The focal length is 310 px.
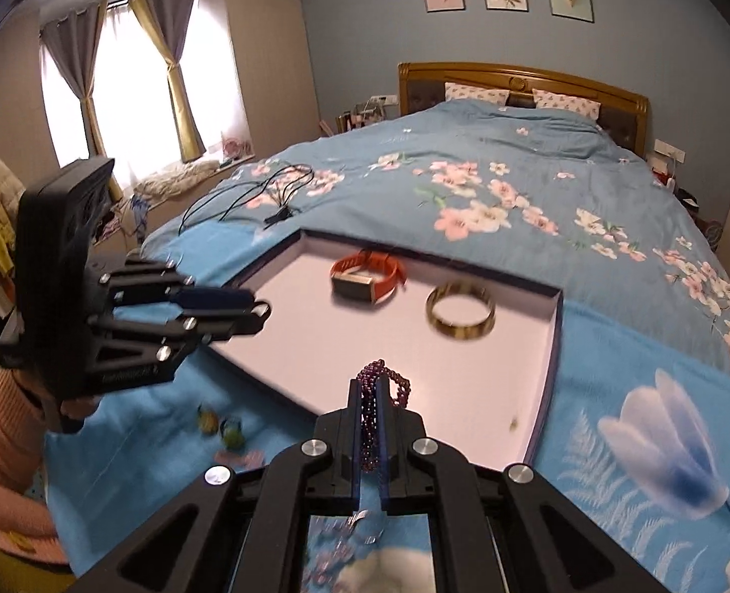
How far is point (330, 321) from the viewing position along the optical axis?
0.275 metres

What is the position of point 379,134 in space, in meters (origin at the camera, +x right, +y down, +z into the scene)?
(0.065, -0.749, 1.286)

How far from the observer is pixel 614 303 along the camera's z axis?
343 millimetres

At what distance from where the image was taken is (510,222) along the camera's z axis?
0.505 meters

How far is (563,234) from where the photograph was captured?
50.6 centimetres

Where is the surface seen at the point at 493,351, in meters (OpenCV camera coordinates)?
(0.102, 0.042, 0.227)

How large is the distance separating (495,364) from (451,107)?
187.4 centimetres

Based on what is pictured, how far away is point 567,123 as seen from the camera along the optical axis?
4.006ft

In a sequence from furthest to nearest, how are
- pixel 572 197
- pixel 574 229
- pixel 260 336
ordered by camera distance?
pixel 572 197, pixel 574 229, pixel 260 336

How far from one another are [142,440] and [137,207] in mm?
2081

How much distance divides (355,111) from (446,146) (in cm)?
190.3

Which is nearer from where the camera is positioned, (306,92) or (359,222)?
(359,222)

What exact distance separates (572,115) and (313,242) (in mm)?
1786

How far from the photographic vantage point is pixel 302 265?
35.3cm

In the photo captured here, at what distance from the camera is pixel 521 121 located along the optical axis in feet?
4.443

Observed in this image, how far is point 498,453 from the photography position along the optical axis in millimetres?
164

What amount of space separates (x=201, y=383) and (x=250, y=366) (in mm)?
49

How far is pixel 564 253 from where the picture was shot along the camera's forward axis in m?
0.441

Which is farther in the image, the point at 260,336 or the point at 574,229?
the point at 574,229

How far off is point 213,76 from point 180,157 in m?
0.757

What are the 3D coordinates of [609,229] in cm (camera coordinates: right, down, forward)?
(57.6, -16.7, 55.1)

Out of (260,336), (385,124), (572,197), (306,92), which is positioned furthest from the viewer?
(306,92)

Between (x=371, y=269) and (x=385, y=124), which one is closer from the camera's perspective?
(x=371, y=269)
